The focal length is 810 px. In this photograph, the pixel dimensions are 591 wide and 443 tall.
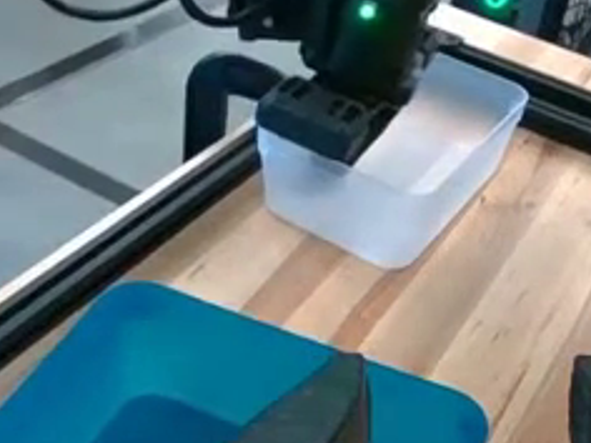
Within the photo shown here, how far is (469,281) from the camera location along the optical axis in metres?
0.517

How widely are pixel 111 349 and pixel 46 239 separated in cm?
150.5

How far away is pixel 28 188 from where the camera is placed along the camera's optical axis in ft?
6.479

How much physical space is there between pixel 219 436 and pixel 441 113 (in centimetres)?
34.8

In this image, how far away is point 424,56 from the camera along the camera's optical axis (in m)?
0.522

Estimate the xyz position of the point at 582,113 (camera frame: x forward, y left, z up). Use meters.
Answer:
(0.698, -0.254, 0.096)

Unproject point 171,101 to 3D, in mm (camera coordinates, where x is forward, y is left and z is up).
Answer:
(2363, 338, 335)

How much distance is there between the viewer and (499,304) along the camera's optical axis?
501 millimetres

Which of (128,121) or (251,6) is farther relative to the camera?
(128,121)

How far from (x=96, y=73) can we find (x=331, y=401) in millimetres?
2474

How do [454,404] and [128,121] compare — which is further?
[128,121]

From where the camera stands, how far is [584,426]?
92 mm

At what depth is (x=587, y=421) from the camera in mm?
91

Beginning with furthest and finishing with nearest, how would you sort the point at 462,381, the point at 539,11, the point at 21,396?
the point at 539,11 > the point at 462,381 > the point at 21,396

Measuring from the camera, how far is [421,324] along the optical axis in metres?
0.483

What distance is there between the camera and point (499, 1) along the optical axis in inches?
84.59

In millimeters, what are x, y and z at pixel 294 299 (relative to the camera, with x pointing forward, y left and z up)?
(489, -1, -47)

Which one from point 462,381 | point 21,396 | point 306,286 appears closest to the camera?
point 21,396

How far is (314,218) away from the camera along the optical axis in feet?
1.743

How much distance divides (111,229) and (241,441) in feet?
1.441

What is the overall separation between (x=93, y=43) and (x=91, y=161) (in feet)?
2.154

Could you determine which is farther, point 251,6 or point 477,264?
point 477,264

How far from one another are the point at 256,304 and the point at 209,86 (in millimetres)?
220
